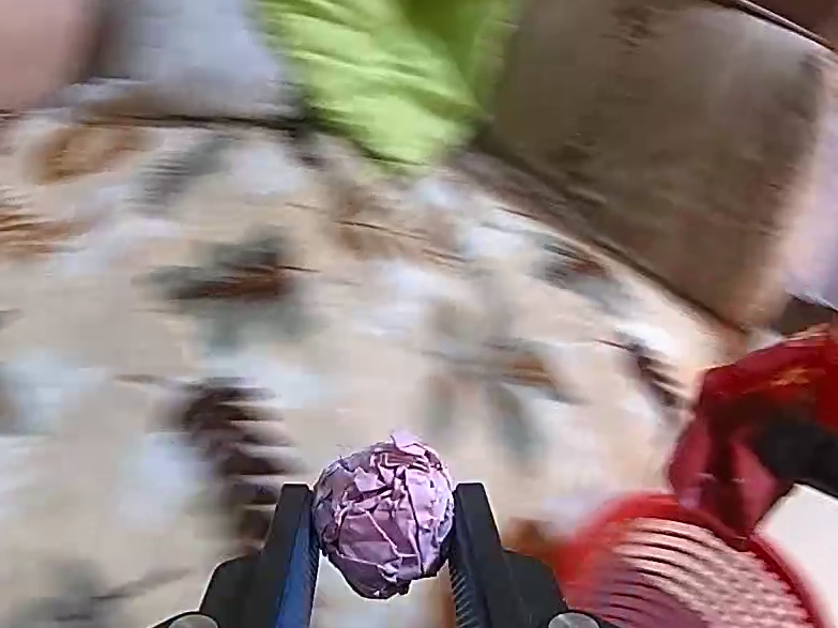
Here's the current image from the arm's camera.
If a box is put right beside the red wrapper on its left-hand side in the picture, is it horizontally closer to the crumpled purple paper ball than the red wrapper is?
yes
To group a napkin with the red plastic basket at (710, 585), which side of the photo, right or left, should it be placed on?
right
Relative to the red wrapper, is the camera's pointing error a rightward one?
no
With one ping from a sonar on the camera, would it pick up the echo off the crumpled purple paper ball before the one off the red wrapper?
yes
